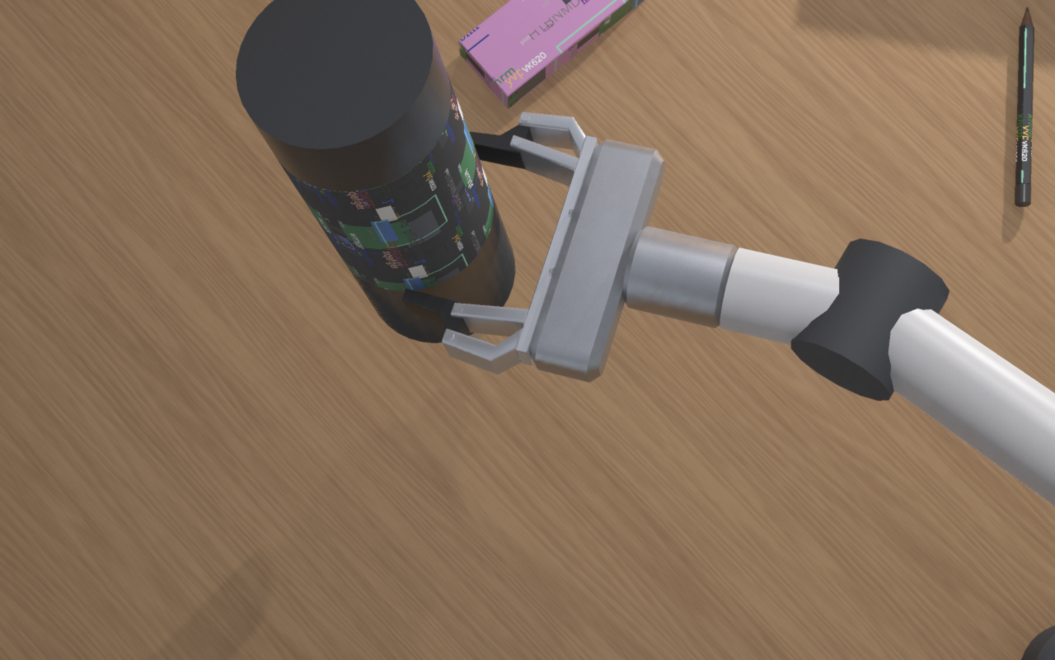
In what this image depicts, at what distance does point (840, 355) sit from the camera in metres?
0.671

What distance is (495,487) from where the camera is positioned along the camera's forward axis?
933mm

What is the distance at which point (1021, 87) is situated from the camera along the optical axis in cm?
97.7

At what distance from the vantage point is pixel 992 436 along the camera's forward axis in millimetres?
645

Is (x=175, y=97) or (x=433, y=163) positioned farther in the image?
(x=175, y=97)

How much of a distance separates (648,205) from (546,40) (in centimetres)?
27.6

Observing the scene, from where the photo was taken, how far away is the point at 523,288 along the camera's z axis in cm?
95.9

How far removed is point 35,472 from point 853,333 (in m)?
0.556

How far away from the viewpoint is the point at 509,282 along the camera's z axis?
31.87 inches

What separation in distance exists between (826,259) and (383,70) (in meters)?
0.447

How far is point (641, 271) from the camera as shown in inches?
27.76

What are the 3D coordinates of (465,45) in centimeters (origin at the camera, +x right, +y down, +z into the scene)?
(-4.2, -19.4, 96.6)

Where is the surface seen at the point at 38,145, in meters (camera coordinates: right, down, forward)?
(-0.338, -0.127, 0.980)

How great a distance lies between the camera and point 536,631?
91.5cm

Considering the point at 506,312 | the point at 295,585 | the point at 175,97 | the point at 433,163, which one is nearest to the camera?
the point at 433,163

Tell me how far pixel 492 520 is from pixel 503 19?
340 mm

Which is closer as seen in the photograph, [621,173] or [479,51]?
[621,173]
